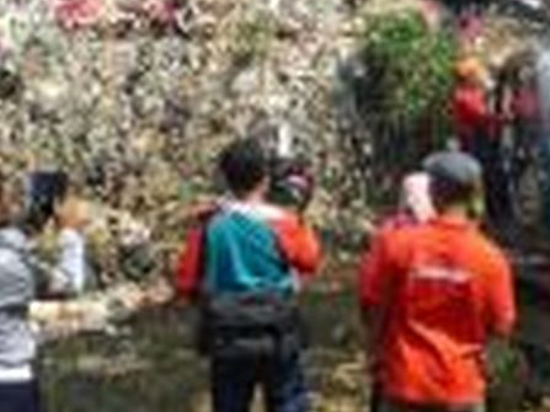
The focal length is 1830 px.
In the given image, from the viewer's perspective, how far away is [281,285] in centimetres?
777

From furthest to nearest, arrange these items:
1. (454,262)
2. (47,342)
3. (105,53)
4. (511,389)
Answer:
(105,53) → (47,342) → (511,389) → (454,262)

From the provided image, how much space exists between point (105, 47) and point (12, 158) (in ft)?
8.02

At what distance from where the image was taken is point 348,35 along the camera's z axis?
2294cm

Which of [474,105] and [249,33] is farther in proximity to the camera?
[249,33]

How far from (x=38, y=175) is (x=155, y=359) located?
228 inches

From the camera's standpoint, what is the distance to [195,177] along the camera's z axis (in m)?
19.8

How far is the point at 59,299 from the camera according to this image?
1503 cm

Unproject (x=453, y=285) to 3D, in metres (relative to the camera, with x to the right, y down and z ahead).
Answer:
(0.67, 0.30, 6.84)

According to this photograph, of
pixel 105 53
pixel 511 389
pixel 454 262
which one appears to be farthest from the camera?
pixel 105 53

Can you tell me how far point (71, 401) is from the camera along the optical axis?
11494 millimetres

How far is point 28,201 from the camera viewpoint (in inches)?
709

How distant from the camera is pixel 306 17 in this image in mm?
23262

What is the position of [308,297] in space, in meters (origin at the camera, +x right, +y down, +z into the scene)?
(0.29, 0.78, 15.86)

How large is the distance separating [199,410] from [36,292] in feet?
12.5

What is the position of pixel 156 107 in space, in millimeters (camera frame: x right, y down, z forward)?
(-1309, -1094, 20425)

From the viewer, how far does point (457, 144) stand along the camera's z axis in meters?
15.2

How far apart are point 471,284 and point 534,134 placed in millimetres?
6191

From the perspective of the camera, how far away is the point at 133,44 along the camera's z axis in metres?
21.3

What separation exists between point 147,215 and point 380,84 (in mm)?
4315

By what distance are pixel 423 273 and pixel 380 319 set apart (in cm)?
27

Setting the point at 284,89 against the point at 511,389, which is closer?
the point at 511,389
